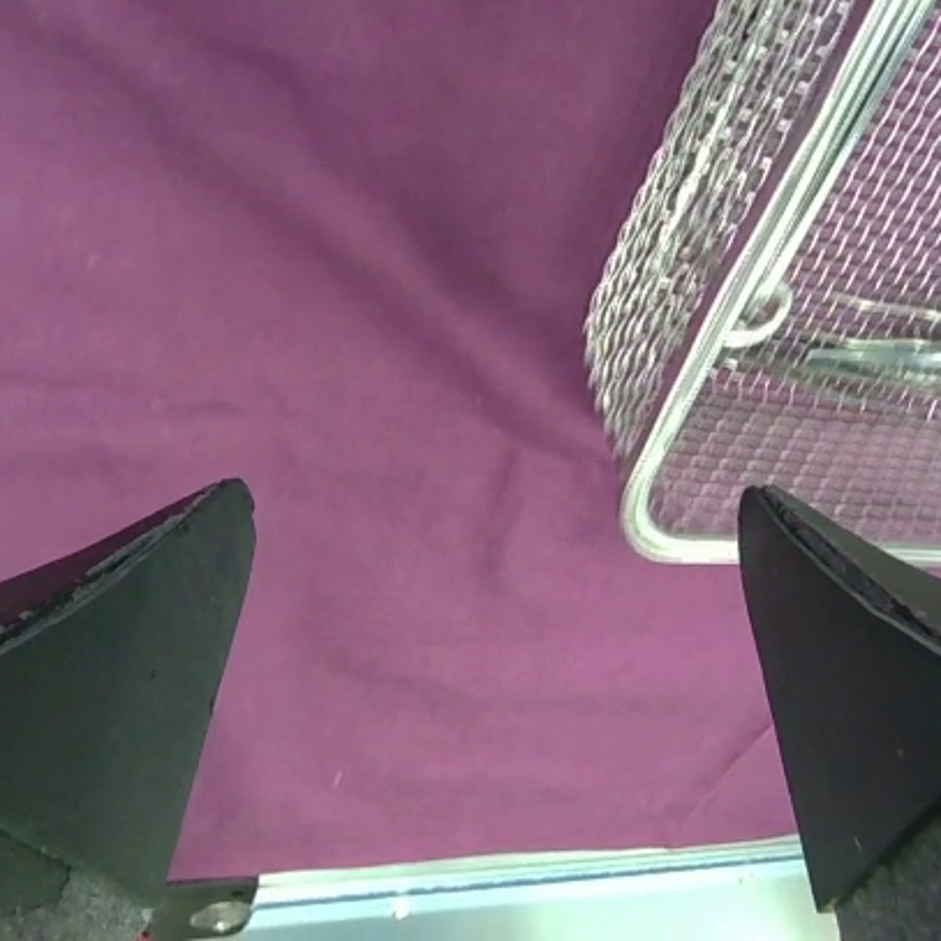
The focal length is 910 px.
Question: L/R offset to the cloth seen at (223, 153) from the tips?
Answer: left by 6.6 cm

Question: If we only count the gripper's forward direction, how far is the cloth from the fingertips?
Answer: 9.1 cm

